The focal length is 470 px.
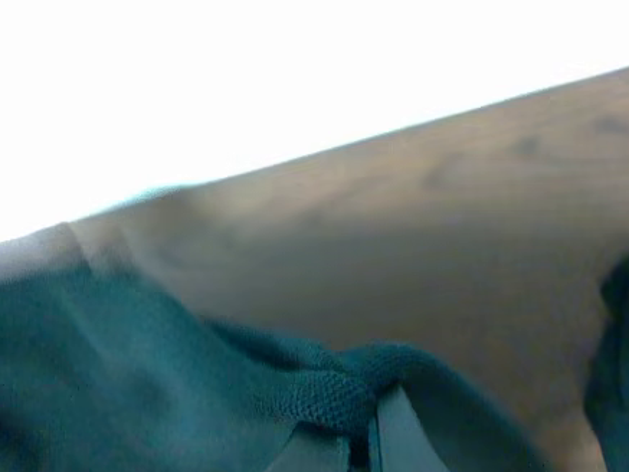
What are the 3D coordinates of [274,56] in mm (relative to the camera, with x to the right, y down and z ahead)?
(-38, -176, 459)

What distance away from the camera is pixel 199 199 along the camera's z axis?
613 mm

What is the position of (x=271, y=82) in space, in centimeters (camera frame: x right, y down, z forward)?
(-4.3, -15.8, 48.4)

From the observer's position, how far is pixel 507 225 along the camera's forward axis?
0.398m

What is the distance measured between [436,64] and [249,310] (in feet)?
1.012

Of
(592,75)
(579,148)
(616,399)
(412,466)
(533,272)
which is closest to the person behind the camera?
(412,466)

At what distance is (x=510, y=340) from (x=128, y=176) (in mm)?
502

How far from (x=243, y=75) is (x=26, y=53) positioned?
8.28 inches

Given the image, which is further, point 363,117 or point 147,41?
point 363,117

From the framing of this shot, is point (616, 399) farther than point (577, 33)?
No

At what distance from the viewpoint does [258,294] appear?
0.486 meters

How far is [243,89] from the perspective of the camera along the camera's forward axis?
49.6 cm

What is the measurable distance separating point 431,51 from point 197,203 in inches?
13.31

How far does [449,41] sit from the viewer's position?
1.399 feet

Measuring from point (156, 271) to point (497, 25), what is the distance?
45.7 centimetres

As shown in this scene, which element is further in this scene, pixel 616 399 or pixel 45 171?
pixel 45 171

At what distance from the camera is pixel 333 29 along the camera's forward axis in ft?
1.405

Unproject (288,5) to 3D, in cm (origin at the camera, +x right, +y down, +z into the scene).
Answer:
(-2.2, -20.5, 41.3)

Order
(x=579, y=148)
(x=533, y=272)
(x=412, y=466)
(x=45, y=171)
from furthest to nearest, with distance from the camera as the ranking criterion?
1. (x=45, y=171)
2. (x=579, y=148)
3. (x=533, y=272)
4. (x=412, y=466)

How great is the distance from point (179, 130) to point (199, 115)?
3.7 cm

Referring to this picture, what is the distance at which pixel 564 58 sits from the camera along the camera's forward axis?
1.406 feet

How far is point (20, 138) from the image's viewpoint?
1.905 ft

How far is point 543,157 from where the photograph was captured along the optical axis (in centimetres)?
41.7
